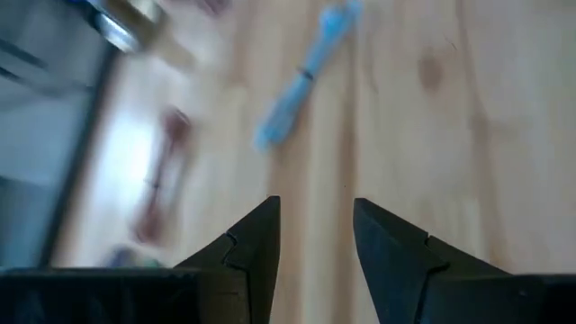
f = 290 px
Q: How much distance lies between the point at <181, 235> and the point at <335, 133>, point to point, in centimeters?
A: About 19.6 centimetres.
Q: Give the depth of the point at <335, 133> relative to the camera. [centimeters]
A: About 27.3 centimetres.
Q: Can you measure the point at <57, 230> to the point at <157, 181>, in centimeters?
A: About 18.8 centimetres.
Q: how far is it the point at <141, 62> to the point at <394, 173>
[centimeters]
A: About 42.6 centimetres.
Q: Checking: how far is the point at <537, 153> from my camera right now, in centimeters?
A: About 20.1 centimetres.
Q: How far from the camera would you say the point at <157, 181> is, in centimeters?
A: About 35.5 centimetres.
